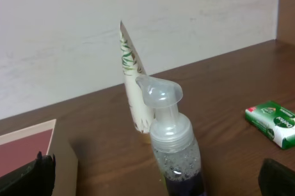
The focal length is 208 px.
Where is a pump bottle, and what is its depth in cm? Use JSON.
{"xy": [174, 150], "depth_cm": 18.1}
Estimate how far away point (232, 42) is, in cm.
66.3
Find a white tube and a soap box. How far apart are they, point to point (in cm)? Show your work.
White tube: at (133, 80), depth ≈ 31.2 cm
Soap box: at (281, 124), depth ≈ 30.5 cm
Offset in the image plane ≈ 22.9 cm
Depth offset = 31.2 - 30.5 = 0.7 cm
Total distance = sqrt(offset in the image plane^2 + depth offset^2) = sqrt(22.9^2 + 0.7^2) = 22.9 cm
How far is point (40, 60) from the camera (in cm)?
54.4
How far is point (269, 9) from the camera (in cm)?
64.6
